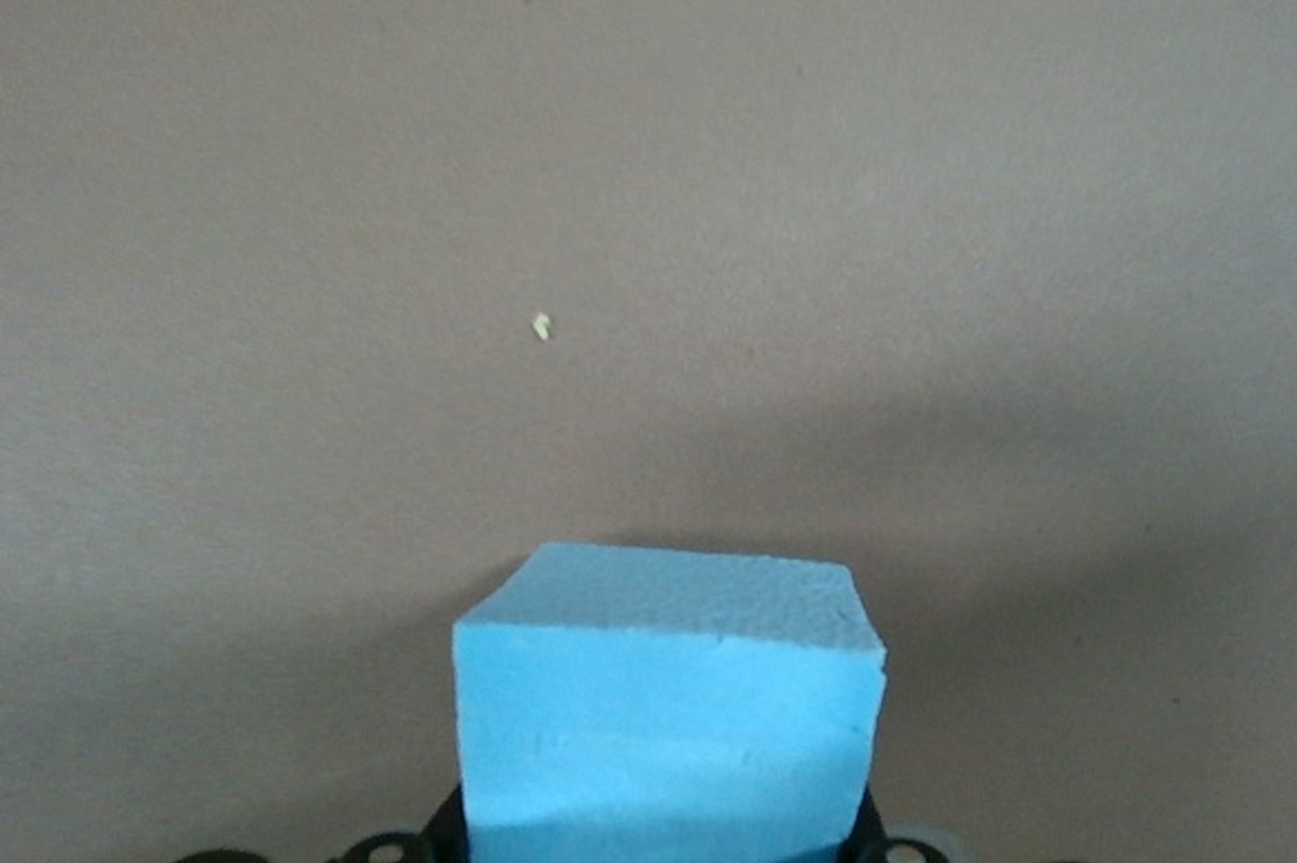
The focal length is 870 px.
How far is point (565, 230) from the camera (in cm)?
18.8
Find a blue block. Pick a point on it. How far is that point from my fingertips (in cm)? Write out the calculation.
Where the fingertips would meet: pixel (671, 813), depth ≈ 16.4 cm
Blue block: pixel (670, 709), depth ≈ 10.9 cm
Ahead = object depth - fingertip depth = 10.9 - 16.4 = -5.5 cm
Right of the fingertips ≈ 0.3 cm
Down from the fingertips ≈ -3.4 cm
Total distance = √(ahead² + right² + down²) = √((-5.5)² + 0.3² + (-3.4)²) = 6.5 cm
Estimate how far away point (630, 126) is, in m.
0.192
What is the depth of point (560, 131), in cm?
18.8
